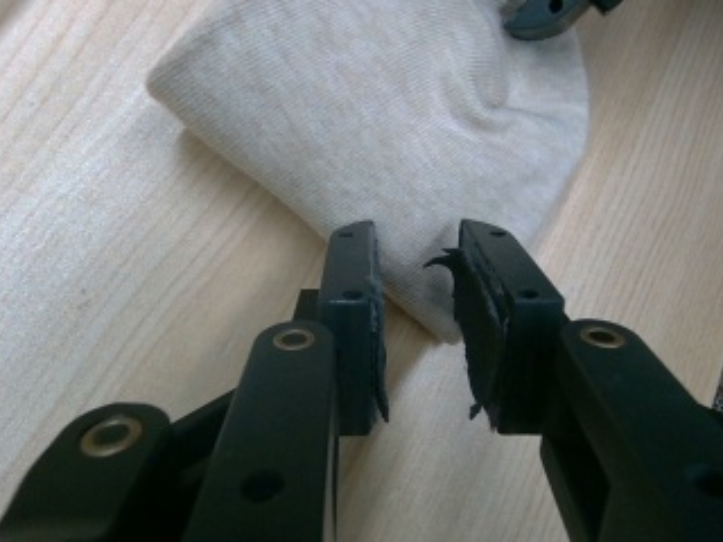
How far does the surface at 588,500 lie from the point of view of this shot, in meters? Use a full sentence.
The surface at 588,500 has a depth from the camera of 0.064m.
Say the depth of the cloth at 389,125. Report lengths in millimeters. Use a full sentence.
The distance between the lens and the cloth at 389,125 is 100mm.
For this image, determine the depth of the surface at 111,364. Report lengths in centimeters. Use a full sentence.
In this image, the depth of the surface at 111,364 is roughly 10.5cm.
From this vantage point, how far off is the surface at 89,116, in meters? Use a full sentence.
The surface at 89,116 has a depth from the camera of 0.113m.
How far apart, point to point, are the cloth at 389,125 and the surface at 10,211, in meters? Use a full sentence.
The vector from the cloth at 389,125 to the surface at 10,211 has a length of 0.082m.
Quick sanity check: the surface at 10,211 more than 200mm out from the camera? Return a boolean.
false
